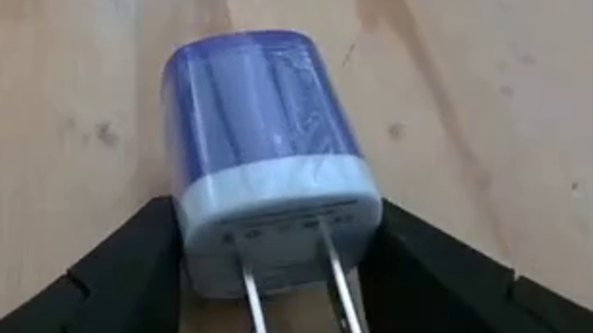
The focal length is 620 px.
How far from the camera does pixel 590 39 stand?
0.171m

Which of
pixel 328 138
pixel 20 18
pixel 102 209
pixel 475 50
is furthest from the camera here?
pixel 475 50

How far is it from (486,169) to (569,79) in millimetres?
39

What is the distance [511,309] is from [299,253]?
34 mm

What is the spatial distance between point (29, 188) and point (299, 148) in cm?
5.9

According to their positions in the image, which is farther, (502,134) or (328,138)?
(502,134)

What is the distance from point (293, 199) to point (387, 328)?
0.077ft

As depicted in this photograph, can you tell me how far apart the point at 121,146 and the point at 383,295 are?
0.063 metres

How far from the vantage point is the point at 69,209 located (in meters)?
0.116

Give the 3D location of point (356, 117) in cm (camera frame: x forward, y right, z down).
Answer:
(14.2, 1.3, -1.1)

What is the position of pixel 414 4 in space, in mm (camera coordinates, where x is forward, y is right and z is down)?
(167, 30, -43)

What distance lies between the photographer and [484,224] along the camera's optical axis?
0.434ft

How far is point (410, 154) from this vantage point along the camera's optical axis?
13.9 cm

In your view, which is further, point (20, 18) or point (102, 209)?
point (20, 18)

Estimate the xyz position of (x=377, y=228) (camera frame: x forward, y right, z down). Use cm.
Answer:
(9.6, 1.2, 0.9)

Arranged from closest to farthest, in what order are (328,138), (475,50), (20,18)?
(328,138) < (20,18) < (475,50)

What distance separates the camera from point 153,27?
146 mm

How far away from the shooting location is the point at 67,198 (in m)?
0.118

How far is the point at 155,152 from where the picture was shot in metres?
0.127

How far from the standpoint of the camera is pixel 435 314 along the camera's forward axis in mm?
80

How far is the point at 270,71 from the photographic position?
0.101 metres

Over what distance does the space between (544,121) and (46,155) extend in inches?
4.39

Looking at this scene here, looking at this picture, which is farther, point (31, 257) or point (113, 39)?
point (113, 39)
